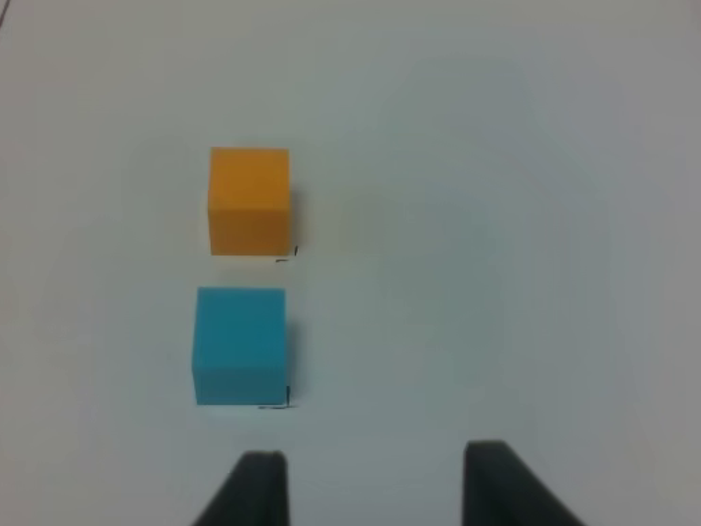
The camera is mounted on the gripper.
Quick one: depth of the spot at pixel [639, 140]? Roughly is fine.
503 millimetres.
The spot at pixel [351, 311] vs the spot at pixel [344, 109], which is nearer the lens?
The spot at pixel [351, 311].
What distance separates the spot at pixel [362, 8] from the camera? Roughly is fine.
563 millimetres.
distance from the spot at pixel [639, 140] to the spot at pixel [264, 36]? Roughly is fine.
245 millimetres.
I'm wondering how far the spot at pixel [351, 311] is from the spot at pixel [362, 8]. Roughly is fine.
246 millimetres.
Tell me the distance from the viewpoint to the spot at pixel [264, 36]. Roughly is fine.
539 millimetres.
